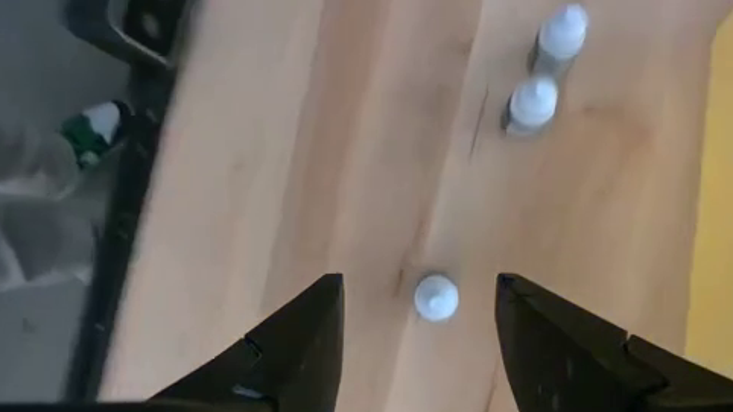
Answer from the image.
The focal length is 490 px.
closer: the white-capped food coloring bottle near (434, 298) or the surface at (345, 35): the white-capped food coloring bottle near (434, 298)
sensor-to-surface at (307, 315) distance: 8 cm
farther from lens, the surface at (523, 364) or the surface at (723, 367): the surface at (723, 367)
Euclidean distance the white-capped food coloring bottle near (434, 298) to the surface at (723, 367): 13 cm
the surface at (691, 257) depth (from camera): 21 cm
nearer of the surface at (391, 382) and the surface at (566, 323): the surface at (566, 323)
